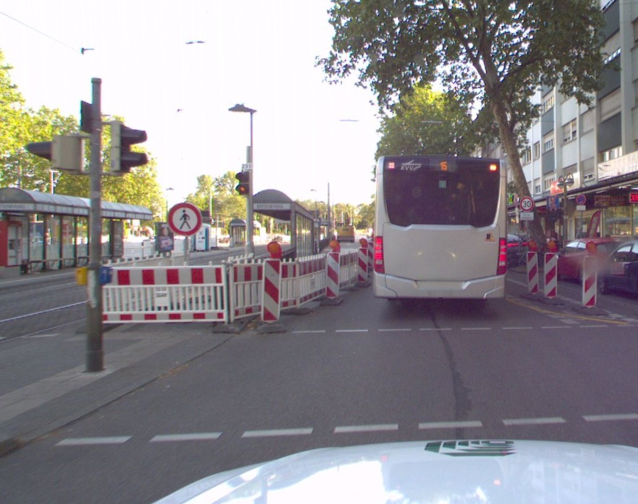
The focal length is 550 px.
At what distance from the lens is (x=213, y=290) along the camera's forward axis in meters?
15.5

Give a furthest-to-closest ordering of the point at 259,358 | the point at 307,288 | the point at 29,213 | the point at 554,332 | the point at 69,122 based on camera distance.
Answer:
the point at 69,122, the point at 29,213, the point at 307,288, the point at 554,332, the point at 259,358

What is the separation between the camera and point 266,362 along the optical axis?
718 centimetres

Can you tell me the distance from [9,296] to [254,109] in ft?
27.9

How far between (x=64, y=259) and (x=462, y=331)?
21548mm

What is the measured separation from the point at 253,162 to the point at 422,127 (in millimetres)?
44346

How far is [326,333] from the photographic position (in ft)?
29.8

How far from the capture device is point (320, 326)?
972 centimetres

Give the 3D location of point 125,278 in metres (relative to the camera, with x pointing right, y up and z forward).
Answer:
(-6.84, -0.94, 23.37)

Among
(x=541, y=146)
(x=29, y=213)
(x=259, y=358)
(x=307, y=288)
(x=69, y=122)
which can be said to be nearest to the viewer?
(x=259, y=358)

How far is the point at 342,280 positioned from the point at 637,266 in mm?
6844

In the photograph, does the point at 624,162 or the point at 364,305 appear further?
the point at 624,162

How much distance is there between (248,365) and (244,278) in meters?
2.99

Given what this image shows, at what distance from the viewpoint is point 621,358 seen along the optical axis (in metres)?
6.16

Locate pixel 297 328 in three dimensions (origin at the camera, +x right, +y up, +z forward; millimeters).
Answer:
(-239, -1279, 9714)

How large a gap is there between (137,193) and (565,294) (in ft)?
250

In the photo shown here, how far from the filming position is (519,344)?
734cm

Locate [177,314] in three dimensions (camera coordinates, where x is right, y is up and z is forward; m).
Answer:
(-2.13, -1.00, 9.90)

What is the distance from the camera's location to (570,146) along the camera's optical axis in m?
31.6

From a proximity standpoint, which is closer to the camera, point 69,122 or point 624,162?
point 624,162

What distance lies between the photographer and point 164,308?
39.3ft

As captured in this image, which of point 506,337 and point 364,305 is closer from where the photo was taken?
point 506,337

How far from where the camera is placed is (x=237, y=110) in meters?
14.1
